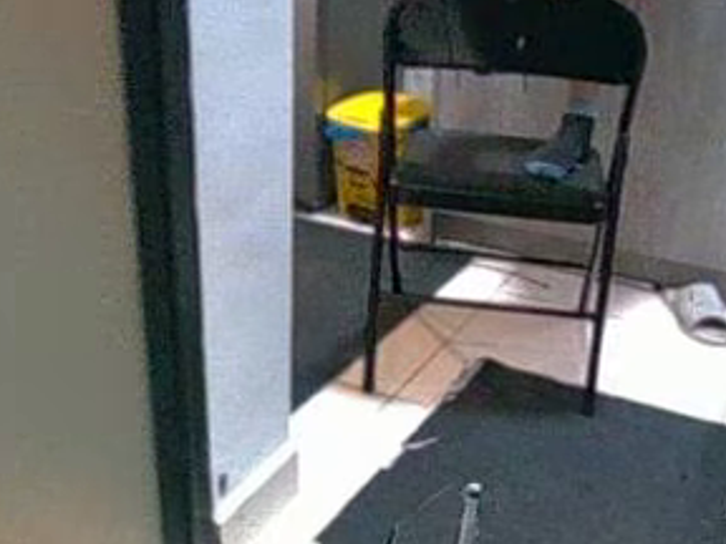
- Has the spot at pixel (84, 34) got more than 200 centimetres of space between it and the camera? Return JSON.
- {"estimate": false}
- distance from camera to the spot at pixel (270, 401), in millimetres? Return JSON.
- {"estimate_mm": 1296}
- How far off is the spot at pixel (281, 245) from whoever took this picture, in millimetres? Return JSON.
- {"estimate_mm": 1240}
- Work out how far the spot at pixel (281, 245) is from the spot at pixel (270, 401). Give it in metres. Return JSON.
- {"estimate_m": 0.201}
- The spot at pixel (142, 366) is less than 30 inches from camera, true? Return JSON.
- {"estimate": false}
